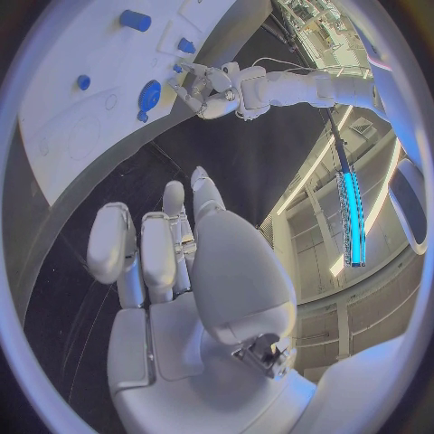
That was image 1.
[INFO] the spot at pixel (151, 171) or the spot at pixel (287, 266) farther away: spot at pixel (287, 266)
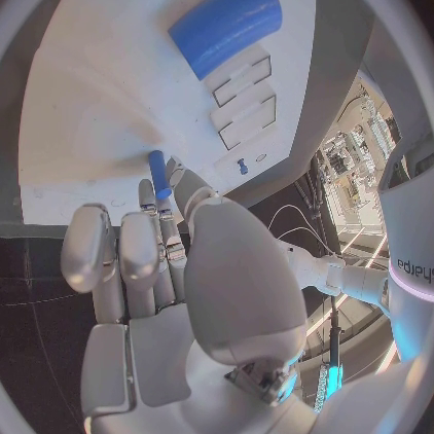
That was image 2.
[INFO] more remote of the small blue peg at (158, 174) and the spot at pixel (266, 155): spot at pixel (266, 155)
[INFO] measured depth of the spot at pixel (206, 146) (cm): 17.2
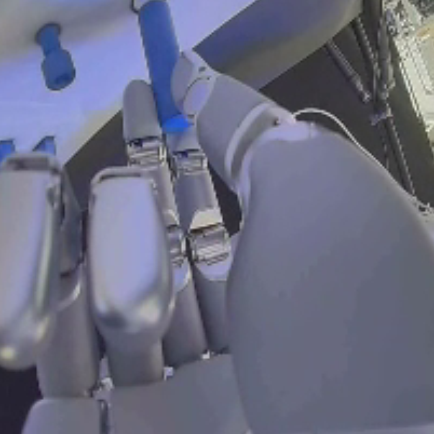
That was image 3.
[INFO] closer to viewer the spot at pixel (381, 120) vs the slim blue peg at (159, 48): slim blue peg at (159, 48)
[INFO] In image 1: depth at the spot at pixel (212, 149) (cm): 98.2
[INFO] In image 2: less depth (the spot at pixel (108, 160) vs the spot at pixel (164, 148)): spot at pixel (108, 160)
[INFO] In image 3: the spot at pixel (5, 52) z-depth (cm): 9.8
